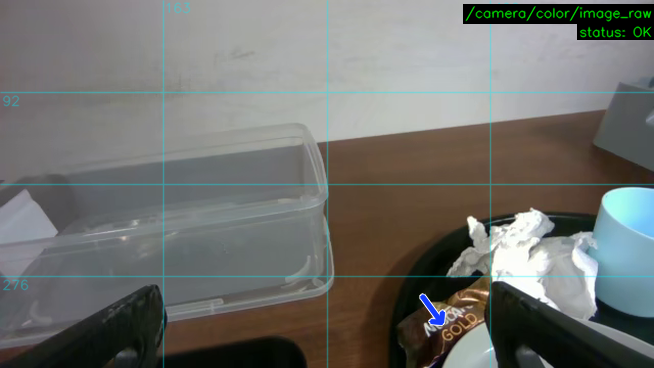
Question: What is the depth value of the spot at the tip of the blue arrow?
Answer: Around 9.7 in

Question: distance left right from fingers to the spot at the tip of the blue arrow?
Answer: Right 3.3 in

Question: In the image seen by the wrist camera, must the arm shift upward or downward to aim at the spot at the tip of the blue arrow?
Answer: Down

